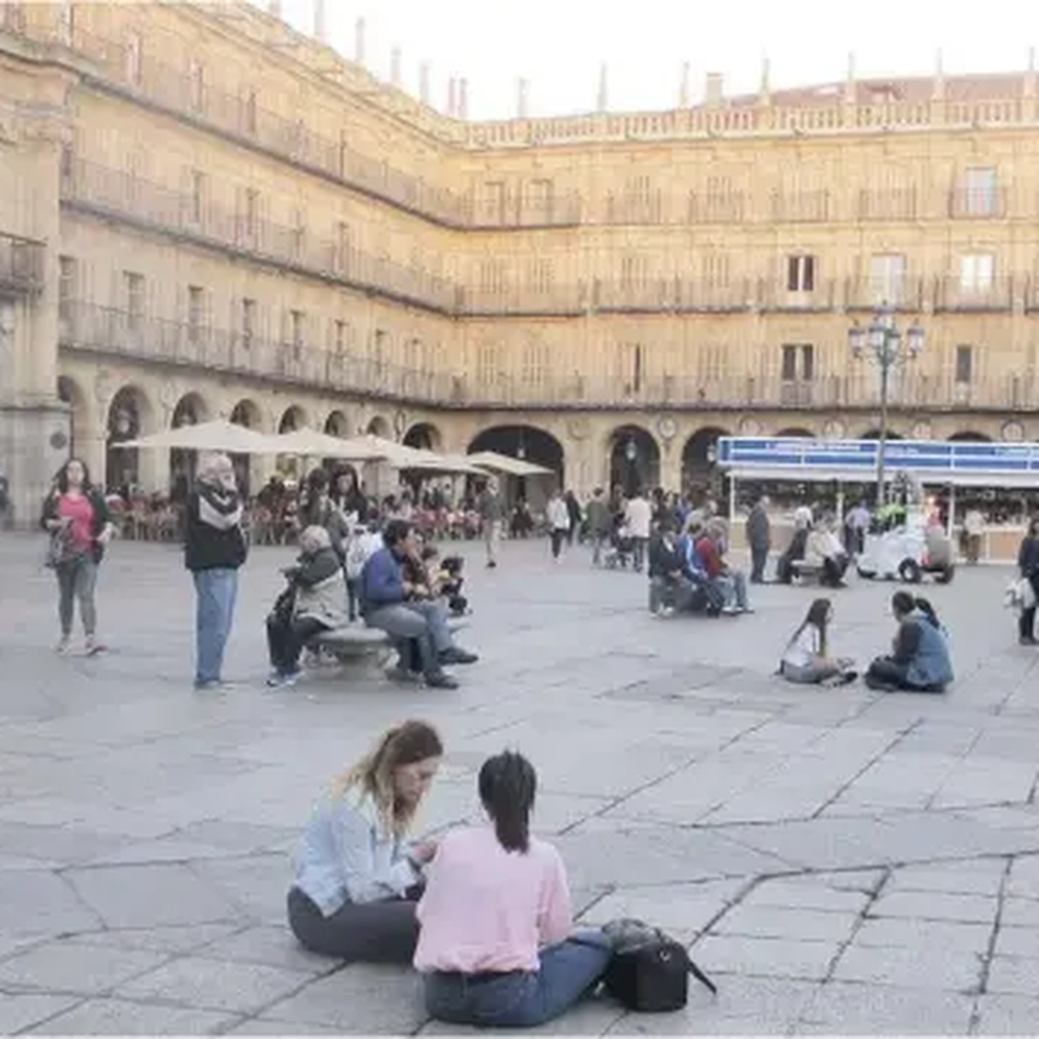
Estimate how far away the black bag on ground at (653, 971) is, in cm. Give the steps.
Edges: (602, 983), (715, 984)
Actual size ≈ 30.4 cm
Apparent size = √((715 - 602)² + (984 - 983)²) = 113 px
Focal length ≈ 1590 px
Distance from the camera = focal length × actual size / apparent size = 1590 × 30.4 / 113 = 427.8 cm
